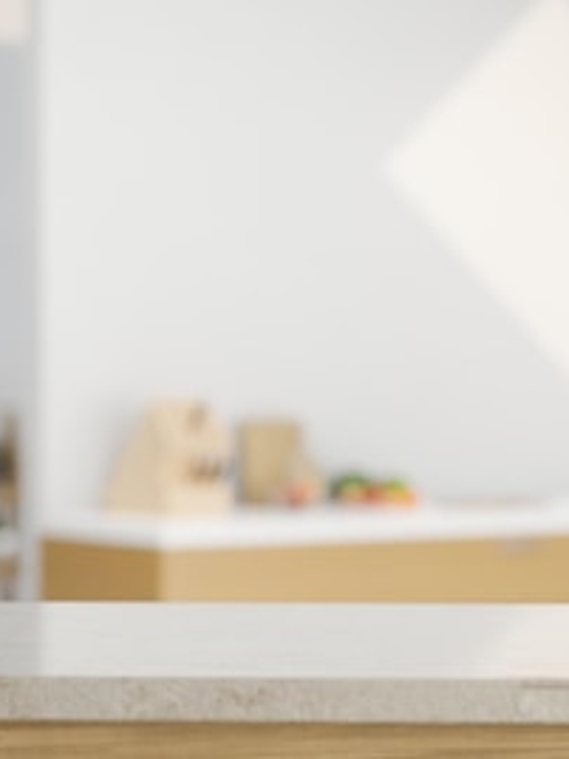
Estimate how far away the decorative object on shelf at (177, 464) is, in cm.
532.8
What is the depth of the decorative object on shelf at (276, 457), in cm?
565.6
